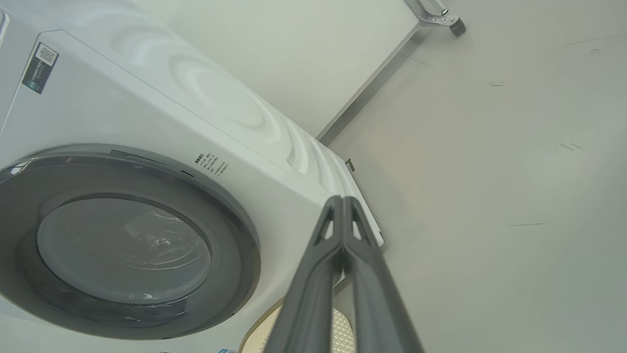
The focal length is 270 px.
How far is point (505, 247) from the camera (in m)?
0.46
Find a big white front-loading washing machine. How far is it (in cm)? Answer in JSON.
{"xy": [158, 185], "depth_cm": 41.3}
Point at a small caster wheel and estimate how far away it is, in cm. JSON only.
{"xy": [457, 27], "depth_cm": 86.0}
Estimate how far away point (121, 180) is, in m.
0.40
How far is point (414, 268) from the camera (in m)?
0.57
